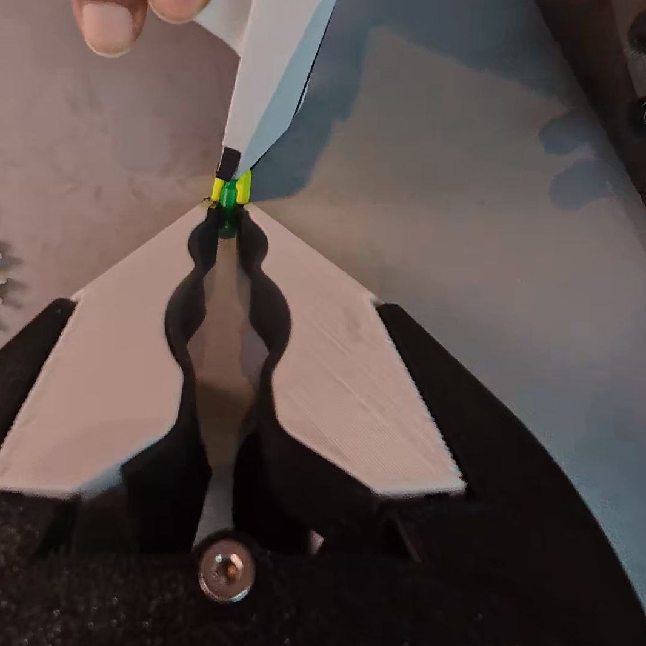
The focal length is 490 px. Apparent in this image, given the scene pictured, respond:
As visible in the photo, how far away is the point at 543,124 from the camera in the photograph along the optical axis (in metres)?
0.17

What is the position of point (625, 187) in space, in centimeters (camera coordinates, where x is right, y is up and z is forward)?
(9.3, 4.5, 17.0)

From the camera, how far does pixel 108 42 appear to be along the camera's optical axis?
0.10 metres

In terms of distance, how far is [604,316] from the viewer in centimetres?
16.6

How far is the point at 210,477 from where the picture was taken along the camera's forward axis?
0.470 feet

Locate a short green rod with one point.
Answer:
[226, 211]

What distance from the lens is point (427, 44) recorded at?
163 mm

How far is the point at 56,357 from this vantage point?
7.8cm

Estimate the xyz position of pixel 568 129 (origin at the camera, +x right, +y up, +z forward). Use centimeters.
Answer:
(7.7, 6.4, 16.9)

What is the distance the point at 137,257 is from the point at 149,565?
6.9 centimetres

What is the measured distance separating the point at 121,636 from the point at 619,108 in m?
0.19

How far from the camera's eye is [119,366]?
7.9cm

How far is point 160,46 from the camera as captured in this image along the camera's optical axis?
0.484ft
